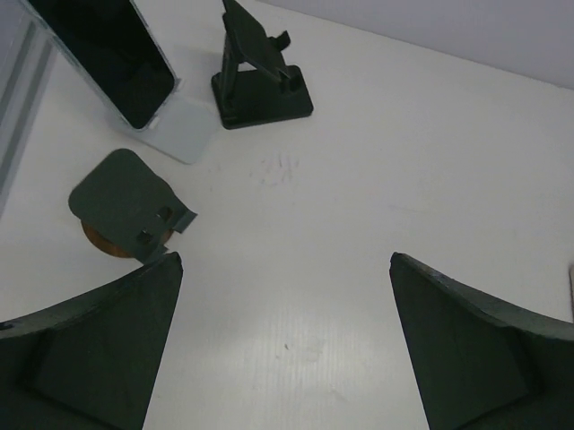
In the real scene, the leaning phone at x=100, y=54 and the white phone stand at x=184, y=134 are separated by 127 mm, point to point.
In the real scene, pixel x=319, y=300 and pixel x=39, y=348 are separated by 335 mm, point to point.
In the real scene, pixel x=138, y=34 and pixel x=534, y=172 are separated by 529 mm, point to point.
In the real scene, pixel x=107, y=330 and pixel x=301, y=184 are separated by 337 mm, point to point.
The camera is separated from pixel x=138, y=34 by 300 mm.
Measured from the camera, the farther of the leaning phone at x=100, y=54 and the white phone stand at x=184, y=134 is the white phone stand.
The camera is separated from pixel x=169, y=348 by 341 mm.
